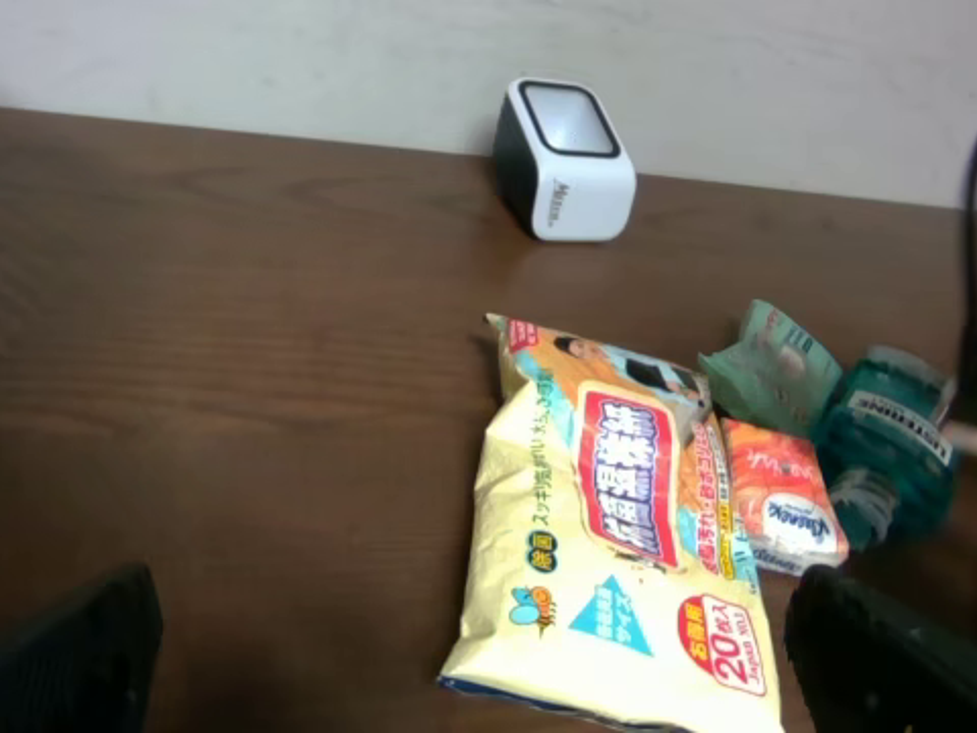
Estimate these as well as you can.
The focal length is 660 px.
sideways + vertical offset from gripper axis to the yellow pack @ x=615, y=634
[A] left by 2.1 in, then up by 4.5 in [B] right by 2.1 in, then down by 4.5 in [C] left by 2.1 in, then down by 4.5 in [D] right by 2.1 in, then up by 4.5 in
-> [B] right by 2.1 in, then down by 4.5 in
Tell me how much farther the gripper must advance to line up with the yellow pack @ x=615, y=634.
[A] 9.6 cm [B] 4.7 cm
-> [A] 9.6 cm
